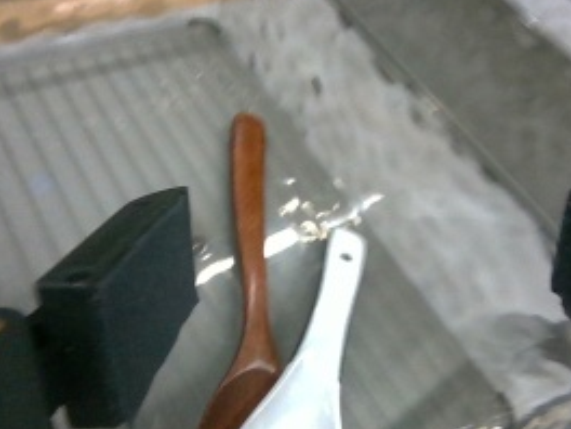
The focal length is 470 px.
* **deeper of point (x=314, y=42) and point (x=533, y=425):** Point (x=314, y=42)
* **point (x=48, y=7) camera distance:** 8.6 inches
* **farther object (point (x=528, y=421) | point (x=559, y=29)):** Point (x=559, y=29)
